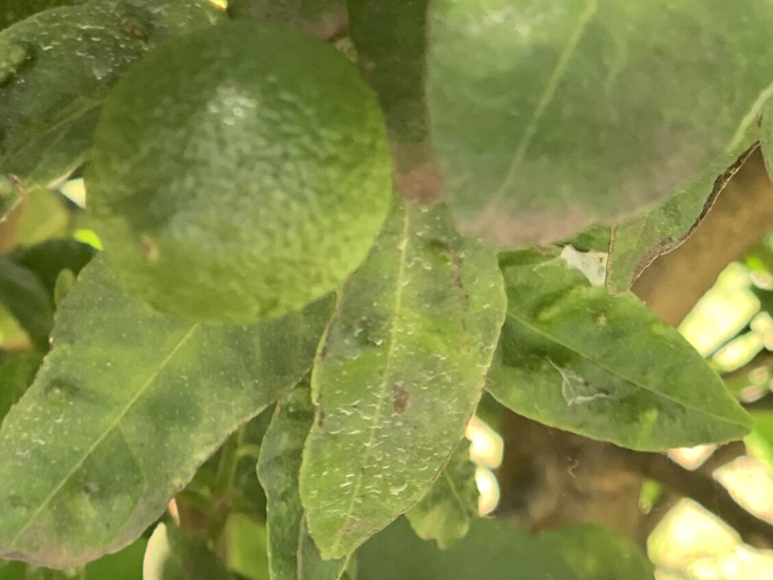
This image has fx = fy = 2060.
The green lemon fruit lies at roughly 27.2 cm from the camera.
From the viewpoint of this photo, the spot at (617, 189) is 24.4 cm away.
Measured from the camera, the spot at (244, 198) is 27.1 cm away.
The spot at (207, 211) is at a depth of 27.1 cm.
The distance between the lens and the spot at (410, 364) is 31.1 cm.
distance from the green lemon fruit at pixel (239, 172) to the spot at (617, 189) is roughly 5.2 cm
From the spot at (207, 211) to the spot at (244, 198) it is 0.5 cm.
